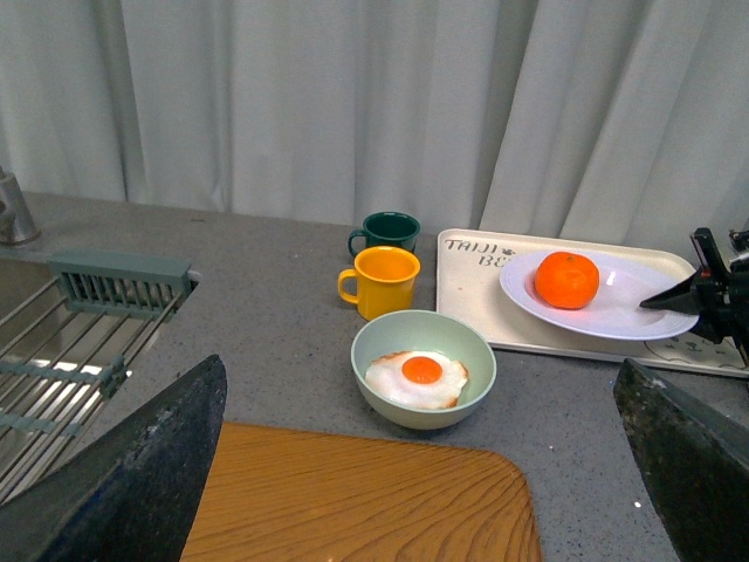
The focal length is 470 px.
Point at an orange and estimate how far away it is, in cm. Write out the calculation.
Pixel: (565, 281)
Edge pixels: (535, 280), (598, 280)
Size in pixels = 598 - 535 = 63 px
Real size: about 7.2 cm
Distance from the camera = focal length * real size / size in pixels = 470 * 7.2 / 63 = 53.7 cm
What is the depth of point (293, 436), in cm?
40.4
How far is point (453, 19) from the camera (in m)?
0.582
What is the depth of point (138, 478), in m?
0.068
